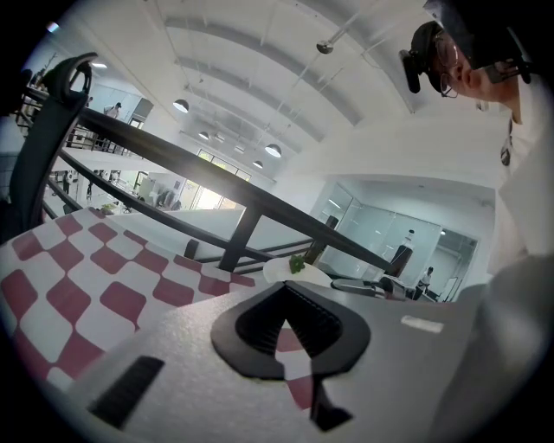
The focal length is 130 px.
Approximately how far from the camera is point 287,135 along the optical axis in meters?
4.90

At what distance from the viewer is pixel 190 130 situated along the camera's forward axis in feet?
16.89

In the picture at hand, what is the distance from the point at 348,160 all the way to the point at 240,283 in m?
3.32

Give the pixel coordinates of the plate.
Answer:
(282, 271)

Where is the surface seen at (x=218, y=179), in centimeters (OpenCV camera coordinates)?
(-20.5, -13.9, 40.6)

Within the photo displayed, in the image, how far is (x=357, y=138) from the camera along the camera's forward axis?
2.66 metres

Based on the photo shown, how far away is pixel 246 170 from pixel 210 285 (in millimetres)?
7256

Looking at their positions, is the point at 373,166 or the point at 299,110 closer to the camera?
the point at 373,166

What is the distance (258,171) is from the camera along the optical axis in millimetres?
6908

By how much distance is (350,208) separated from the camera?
447.1cm

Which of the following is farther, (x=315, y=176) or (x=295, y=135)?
(x=295, y=135)

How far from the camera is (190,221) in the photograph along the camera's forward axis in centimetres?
173.0

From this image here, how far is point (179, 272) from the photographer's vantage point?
1.009 ft

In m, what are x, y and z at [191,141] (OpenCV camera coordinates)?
(-4.589, -4.159, 5.486)

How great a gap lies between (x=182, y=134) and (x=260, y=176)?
4783 mm

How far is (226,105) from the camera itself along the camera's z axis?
4007 millimetres

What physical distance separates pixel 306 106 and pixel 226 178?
14.277 ft
